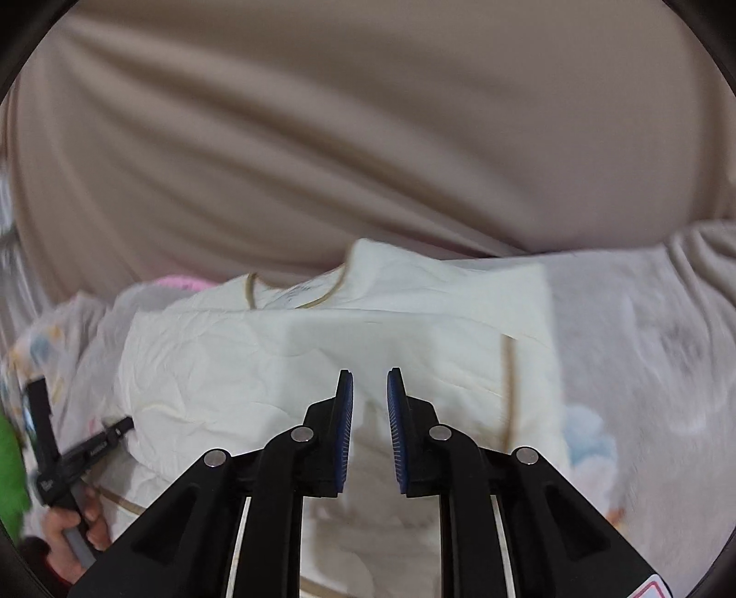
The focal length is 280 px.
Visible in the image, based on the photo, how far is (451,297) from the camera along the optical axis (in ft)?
0.722

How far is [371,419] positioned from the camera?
173 mm

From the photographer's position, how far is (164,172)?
26.1cm

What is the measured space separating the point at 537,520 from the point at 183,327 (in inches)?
15.43

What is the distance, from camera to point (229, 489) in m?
0.061

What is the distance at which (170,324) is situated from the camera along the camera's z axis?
32.1 centimetres

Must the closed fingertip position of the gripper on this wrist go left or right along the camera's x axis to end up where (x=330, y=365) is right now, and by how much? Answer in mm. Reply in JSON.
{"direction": "left", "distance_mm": 31}

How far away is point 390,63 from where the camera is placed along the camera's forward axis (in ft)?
0.573

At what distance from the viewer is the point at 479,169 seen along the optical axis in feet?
0.802

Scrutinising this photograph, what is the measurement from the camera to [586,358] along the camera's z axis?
7.28 inches

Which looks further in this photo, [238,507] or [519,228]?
[519,228]

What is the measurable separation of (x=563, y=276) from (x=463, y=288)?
0.131 meters

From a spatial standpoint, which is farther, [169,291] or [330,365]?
[169,291]

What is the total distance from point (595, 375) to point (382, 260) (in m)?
0.221

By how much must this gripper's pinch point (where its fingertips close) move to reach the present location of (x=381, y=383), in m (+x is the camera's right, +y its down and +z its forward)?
(0.006, 0.014, 0.059)

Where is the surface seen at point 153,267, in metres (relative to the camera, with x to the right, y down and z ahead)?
(-0.392, -0.073, 0.404)

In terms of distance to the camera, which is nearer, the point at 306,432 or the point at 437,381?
the point at 306,432

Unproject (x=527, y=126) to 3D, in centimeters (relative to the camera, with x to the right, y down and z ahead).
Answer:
(15.0, -17.3, 20.1)

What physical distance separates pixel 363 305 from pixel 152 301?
0.367m

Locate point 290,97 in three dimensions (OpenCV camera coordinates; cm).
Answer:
(-7.2, -19.2, 20.1)

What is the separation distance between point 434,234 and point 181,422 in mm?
333

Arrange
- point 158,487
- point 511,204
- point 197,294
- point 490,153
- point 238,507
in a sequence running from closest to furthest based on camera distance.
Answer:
point 238,507
point 158,487
point 490,153
point 511,204
point 197,294

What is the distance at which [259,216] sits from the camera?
0.306 meters

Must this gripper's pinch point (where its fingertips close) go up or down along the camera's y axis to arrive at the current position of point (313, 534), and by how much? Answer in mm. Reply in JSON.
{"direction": "down", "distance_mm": 103}

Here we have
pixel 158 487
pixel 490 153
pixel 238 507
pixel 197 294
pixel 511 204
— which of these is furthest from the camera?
pixel 197 294

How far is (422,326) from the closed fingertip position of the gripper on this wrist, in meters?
0.084

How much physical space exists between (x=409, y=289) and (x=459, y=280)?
0.043 metres
